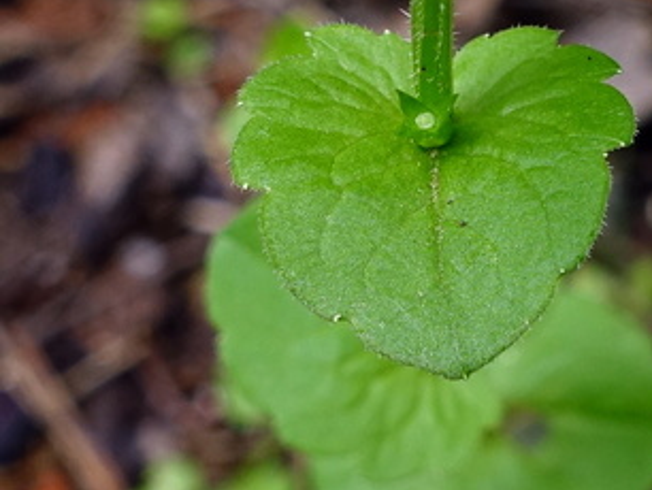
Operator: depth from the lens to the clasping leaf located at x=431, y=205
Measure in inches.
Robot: 3.2 in
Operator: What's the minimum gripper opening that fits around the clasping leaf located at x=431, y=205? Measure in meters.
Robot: 0.014 m
